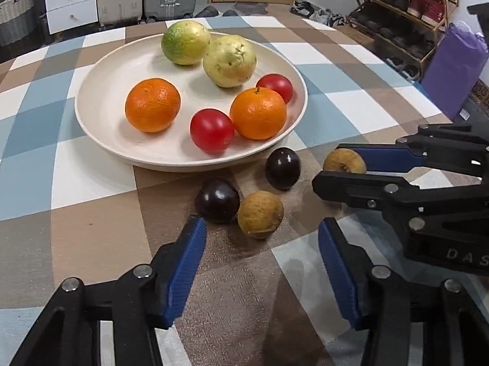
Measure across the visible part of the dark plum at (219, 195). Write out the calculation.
Actual size: about 2.9 cm
Edge pixels: (211, 221), (225, 180)
Apparent size = sqrt((225 - 211)^2 + (221 - 180)^2) = 43 px
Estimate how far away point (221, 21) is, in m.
0.43
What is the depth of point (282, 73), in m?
0.28
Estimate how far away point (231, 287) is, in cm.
14.0
